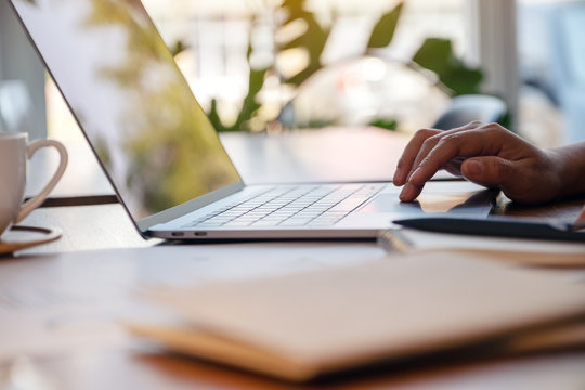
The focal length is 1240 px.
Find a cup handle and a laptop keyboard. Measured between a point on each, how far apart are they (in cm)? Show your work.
Cup handle: pixel (53, 180), depth ≈ 85.2 cm
Laptop keyboard: pixel (290, 207), depth ≈ 90.3 cm
Difference across the image ≈ 16.4 cm
Depth difference = 90.3 - 85.2 = 5.1 cm
Distance = sqrt(difference across the image^2 + depth difference^2) = sqrt(16.4^2 + 5.1^2) = 17.2 cm
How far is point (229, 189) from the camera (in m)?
1.010
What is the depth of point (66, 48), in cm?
84.5
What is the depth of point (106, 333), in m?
0.625
